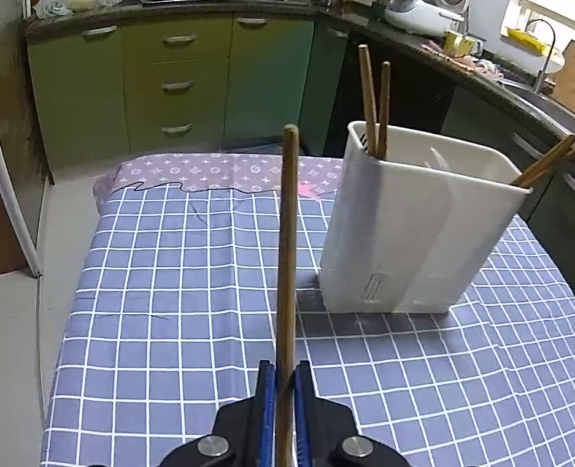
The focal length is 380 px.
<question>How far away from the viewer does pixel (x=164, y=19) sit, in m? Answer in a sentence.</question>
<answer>Seen from the camera, pixel (x=164, y=19) lies at a depth of 1.324 m.</answer>
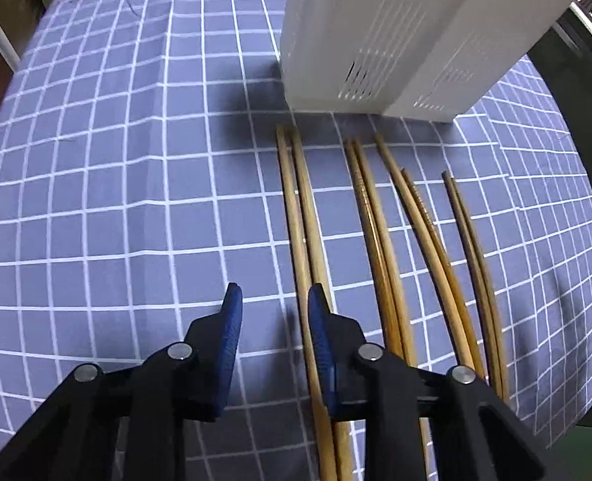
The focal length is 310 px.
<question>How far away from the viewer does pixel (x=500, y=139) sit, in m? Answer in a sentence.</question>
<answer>Seen from the camera, pixel (x=500, y=139) lies at a depth of 0.222 m.</answer>
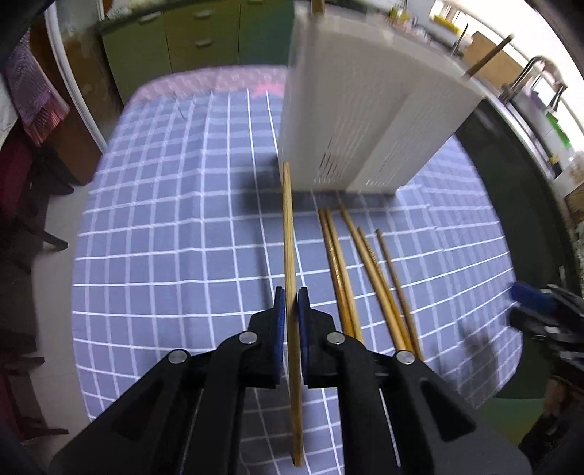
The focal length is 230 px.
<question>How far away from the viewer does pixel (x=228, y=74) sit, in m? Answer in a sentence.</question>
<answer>Seen from the camera, pixel (x=228, y=74) lies at a depth of 0.290 m.</answer>
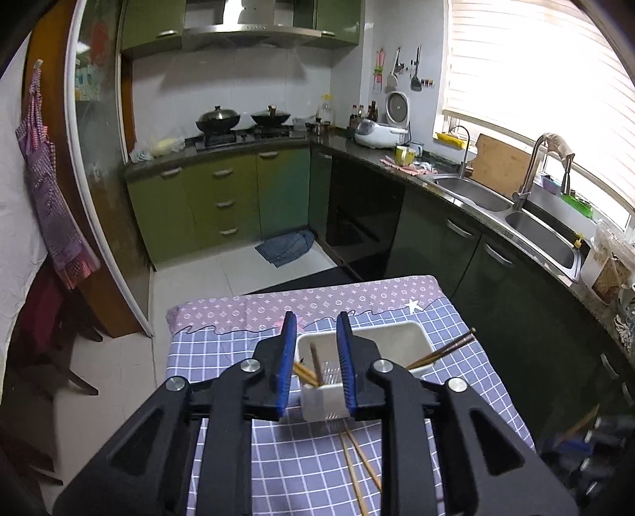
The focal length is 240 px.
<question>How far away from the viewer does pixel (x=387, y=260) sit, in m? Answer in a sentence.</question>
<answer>Seen from the camera, pixel (x=387, y=260) lies at a depth of 1.241 m.</answer>
